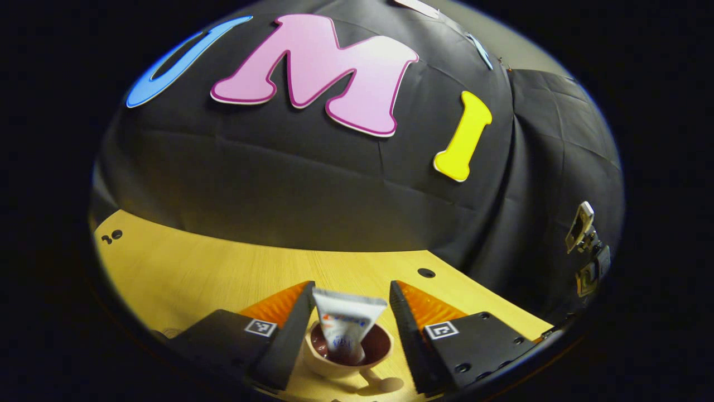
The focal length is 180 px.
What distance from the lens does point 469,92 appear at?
1.173 feet

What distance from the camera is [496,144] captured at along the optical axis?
1.578 ft

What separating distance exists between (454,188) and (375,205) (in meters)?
0.27

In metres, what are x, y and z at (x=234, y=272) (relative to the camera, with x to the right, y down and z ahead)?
(-0.231, 0.141, 0.253)

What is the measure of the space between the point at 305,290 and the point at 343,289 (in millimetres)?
239

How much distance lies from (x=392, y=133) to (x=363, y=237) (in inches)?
11.79

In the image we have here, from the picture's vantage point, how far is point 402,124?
0.35 metres

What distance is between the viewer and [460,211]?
545mm

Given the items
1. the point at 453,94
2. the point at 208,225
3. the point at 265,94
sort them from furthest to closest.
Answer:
1. the point at 453,94
2. the point at 208,225
3. the point at 265,94

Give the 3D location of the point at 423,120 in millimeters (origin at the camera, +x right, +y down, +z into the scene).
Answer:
(156, -230, 361)

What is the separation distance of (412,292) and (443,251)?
1.992 feet

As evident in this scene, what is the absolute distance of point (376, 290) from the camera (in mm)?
349

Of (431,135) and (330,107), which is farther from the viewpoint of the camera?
(431,135)

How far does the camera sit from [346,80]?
268 mm

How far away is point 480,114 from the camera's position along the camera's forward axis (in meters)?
0.40

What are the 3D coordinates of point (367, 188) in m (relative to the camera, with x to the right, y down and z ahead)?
(0.022, -0.042, 0.393)

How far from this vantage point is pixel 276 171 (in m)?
0.31

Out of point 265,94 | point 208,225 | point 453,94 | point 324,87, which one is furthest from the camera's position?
point 453,94

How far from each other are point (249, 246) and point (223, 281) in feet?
0.46

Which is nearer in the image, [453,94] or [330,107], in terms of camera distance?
[330,107]

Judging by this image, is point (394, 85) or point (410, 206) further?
point (410, 206)

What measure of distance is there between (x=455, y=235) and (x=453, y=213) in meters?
0.13

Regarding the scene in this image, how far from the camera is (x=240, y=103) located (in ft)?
0.70
